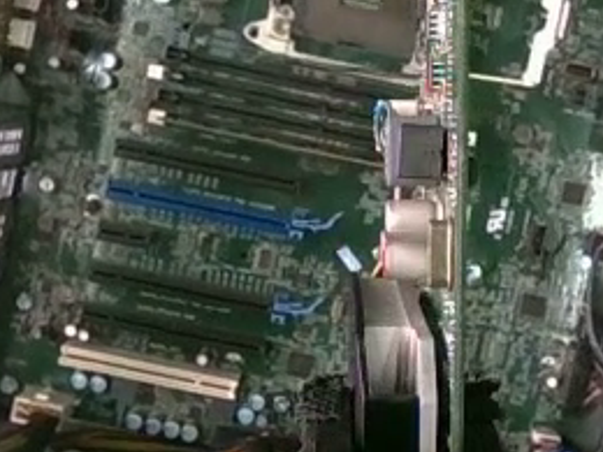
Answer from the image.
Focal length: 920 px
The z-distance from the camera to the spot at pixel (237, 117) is 439 mm.
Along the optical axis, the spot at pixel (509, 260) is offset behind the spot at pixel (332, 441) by 316 mm.
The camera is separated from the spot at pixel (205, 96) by 438 mm.
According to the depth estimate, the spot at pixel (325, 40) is 434 mm from the camera.
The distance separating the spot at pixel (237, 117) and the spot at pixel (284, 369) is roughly 125 mm.
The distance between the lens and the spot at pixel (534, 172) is 441 mm.
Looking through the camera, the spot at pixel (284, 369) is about 455 mm away.
